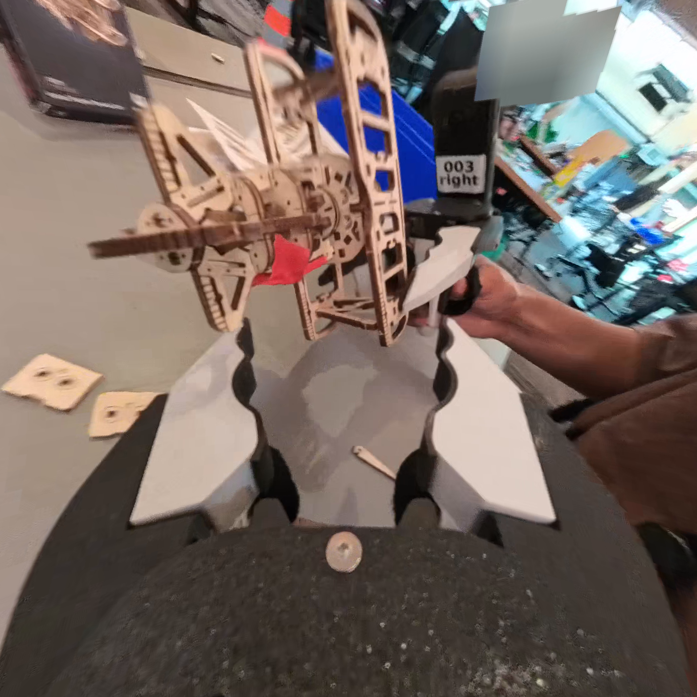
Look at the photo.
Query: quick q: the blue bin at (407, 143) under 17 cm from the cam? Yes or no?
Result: no
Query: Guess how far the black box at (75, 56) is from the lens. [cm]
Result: It's roughly 23.6 cm from the lens.
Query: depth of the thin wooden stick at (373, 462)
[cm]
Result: That's 22.6 cm.
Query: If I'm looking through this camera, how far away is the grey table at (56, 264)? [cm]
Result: I'd say 19.1 cm.
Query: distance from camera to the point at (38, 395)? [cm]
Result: Depth: 14.9 cm.
